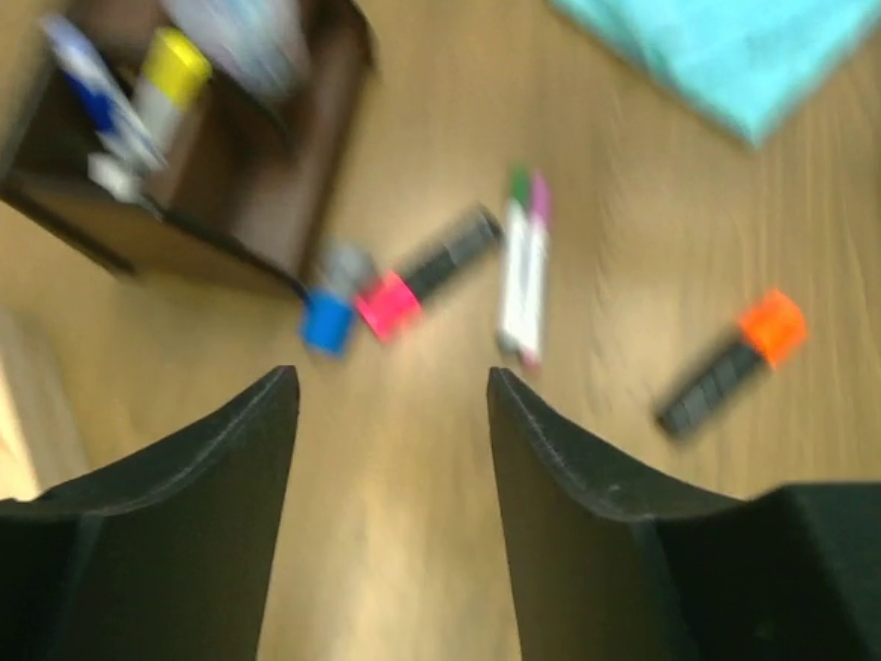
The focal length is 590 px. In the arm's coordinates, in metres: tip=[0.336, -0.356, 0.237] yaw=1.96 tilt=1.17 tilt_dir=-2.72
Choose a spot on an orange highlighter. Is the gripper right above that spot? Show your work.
Orange highlighter: at (773, 325)
Where the gripper would land: (436, 442)
Offset right in the image ≈ 0.205 m
Offset up in the image ≈ 0.065 m
Image right, in the arm's axes = (cos(yaw), sin(yaw)) = (cos(1.96), sin(1.96)) = (-0.379, 0.925)
Image up, in the arm's axes = (-sin(yaw), cos(yaw)) = (-0.925, -0.379)
Move = offset right × image right + offset up × image up = 0.205 × (-0.379, 0.925) + 0.065 × (-0.925, -0.379) = (-0.138, 0.165) m
Target = tip + move = (0.336, -0.356) + (-0.138, 0.165) = (0.198, -0.191) m
Distance to move = √((-0.138)² + 0.165²) = 0.215 m
Lined up (within 0.02 m)? 0.215 ≥ 0.02, so no
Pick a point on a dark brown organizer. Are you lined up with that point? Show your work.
Dark brown organizer: at (240, 193)
Where the gripper would land: (436, 442)
Offset right in the image ≈ -0.112 m
Offset up in the image ≈ 0.141 m
Image right, in the arm's axes = (cos(yaw), sin(yaw)) = (cos(1.96), sin(1.96)) = (-0.379, 0.925)
Image up, in the arm's axes = (-sin(yaw), cos(yaw)) = (-0.925, -0.379)
Move = offset right × image right + offset up × image up = -0.112 × (-0.379, 0.925) + 0.141 × (-0.925, -0.379) = (-0.088, -0.157) m
Target = tip + move = (0.336, -0.356) + (-0.088, -0.157) = (0.248, -0.513) m
Distance to move = √((-0.088)² + (-0.157)²) = 0.180 m
Lined up (within 0.02 m)? 0.180 ≥ 0.02, so no
